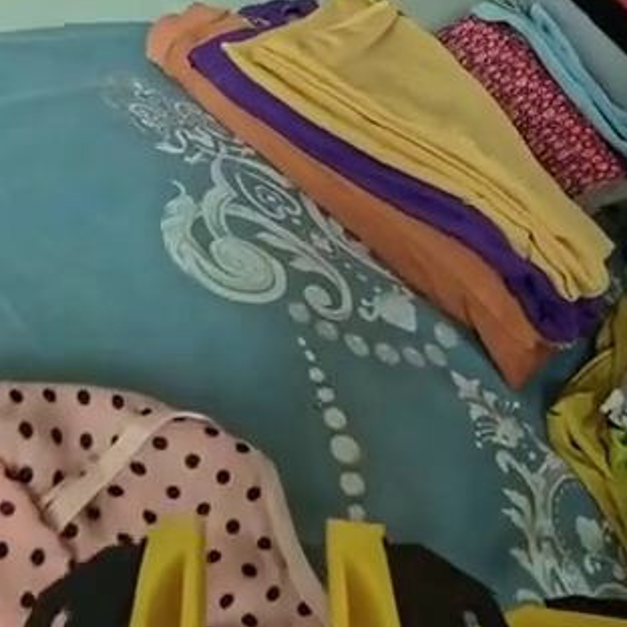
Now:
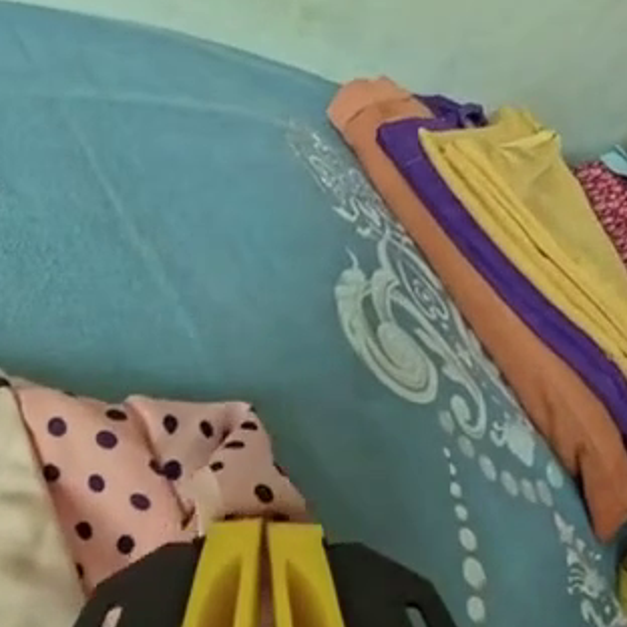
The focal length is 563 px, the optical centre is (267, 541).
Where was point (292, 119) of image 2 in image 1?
[109, 75]
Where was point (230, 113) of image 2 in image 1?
[38, 95]
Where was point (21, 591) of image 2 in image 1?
out of view
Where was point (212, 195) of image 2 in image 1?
[22, 181]
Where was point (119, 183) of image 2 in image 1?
out of view
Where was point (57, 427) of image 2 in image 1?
out of view
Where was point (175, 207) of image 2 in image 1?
out of view
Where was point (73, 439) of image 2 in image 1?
out of view
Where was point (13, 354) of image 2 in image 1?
out of view
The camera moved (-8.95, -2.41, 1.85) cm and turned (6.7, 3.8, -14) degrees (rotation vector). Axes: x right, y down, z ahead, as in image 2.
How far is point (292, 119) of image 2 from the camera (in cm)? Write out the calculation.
Same point in image 1: (109, 75)
Lens distortion: too large to triangulate
Depth by eye ≈ 40.0 cm
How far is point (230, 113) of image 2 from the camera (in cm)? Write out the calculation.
Same point in image 1: (38, 95)
Lens distortion: too large to triangulate
Depth by eye ≈ 34.9 cm
